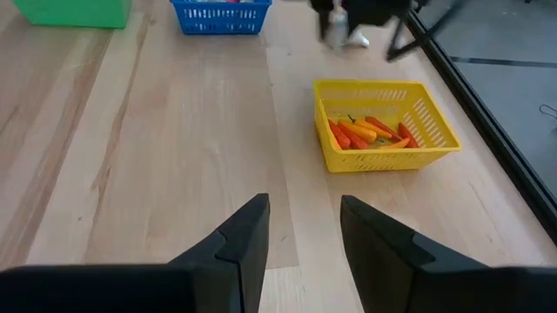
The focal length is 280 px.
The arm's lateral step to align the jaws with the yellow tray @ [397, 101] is 147 mm right.
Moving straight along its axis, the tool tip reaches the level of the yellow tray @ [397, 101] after 284 mm.
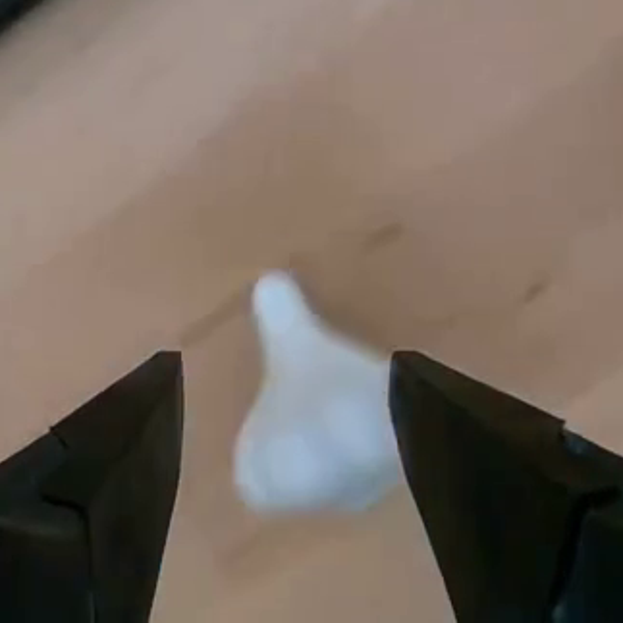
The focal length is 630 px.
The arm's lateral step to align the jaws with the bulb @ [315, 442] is 13 mm right.
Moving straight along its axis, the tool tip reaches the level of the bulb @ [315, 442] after 51 mm.
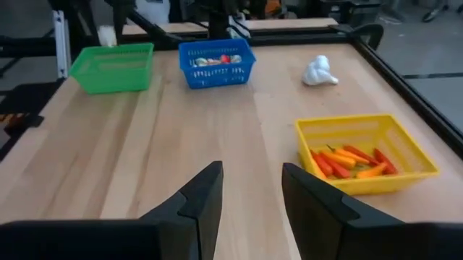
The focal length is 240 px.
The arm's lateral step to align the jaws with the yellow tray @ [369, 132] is 204 mm right.
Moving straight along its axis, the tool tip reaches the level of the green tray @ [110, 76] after 373 mm.
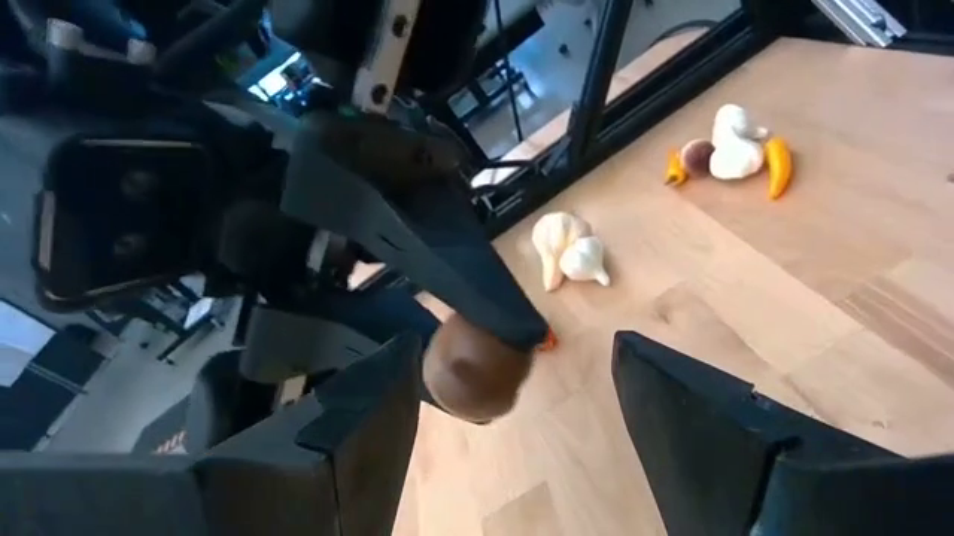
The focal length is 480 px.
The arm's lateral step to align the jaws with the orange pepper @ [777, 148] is 200 mm right.
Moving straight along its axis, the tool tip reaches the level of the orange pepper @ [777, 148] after 255 mm.
